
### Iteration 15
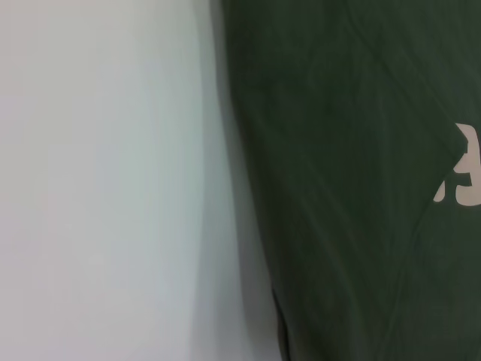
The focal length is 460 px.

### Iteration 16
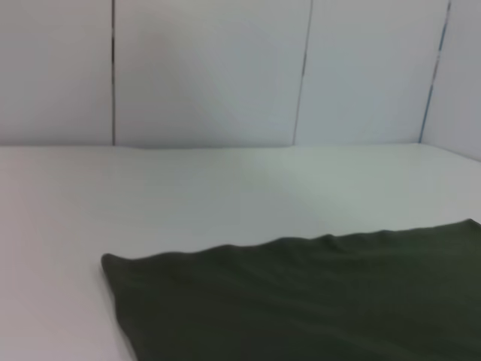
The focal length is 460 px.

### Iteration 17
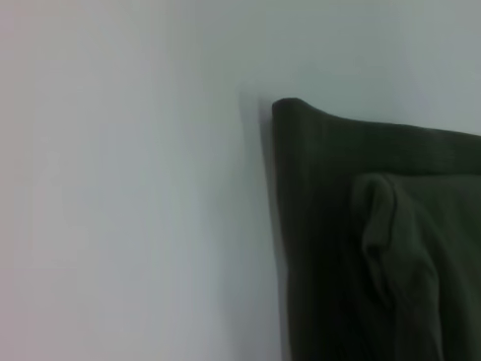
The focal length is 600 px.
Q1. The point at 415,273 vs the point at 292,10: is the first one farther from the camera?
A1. No.

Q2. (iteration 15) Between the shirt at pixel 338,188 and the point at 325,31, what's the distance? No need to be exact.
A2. 8 cm.

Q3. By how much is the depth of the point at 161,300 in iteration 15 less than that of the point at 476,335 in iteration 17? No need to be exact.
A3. 5 cm.

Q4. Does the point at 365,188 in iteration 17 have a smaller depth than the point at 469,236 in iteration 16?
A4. Yes.

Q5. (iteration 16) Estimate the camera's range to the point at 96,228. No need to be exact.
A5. 53 cm.

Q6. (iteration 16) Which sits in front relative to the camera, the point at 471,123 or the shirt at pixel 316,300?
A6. The shirt at pixel 316,300.

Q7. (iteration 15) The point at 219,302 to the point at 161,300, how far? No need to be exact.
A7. 3 cm.

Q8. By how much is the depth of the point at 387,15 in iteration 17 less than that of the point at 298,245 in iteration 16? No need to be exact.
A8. 25 cm.

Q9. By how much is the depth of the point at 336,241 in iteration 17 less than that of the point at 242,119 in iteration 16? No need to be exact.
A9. 71 cm.

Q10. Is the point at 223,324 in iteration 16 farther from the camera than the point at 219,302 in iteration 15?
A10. Yes.

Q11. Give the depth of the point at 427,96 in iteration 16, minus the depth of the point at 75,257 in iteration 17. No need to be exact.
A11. 91 cm.

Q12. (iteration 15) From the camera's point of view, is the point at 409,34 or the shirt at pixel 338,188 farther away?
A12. The point at 409,34.

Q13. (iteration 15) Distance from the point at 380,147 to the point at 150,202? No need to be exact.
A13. 14 cm.

